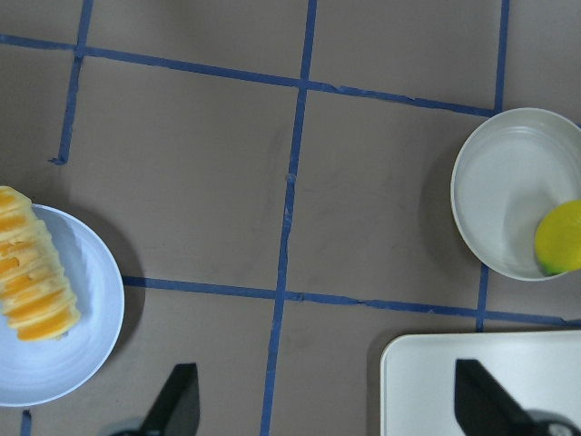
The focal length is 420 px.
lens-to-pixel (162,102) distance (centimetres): 46
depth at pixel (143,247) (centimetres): 46
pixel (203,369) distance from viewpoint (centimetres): 46
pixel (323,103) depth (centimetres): 48
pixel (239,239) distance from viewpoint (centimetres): 47
